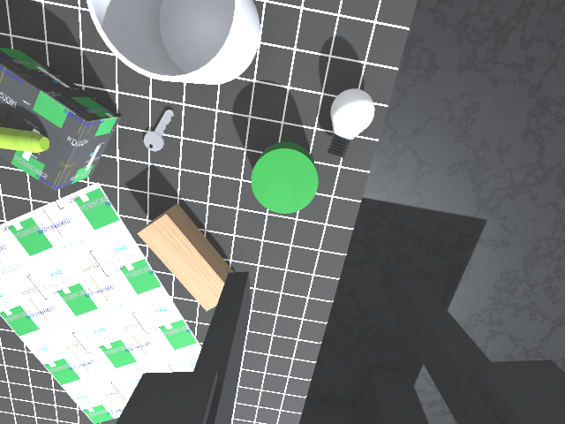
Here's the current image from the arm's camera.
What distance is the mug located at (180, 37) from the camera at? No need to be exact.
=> 266 millimetres
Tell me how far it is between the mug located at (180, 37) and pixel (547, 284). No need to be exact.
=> 1572 millimetres
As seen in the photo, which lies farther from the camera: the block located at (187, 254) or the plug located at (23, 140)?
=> the block
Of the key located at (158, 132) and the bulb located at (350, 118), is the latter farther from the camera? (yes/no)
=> no
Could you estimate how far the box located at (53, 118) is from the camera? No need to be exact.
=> 247 millimetres
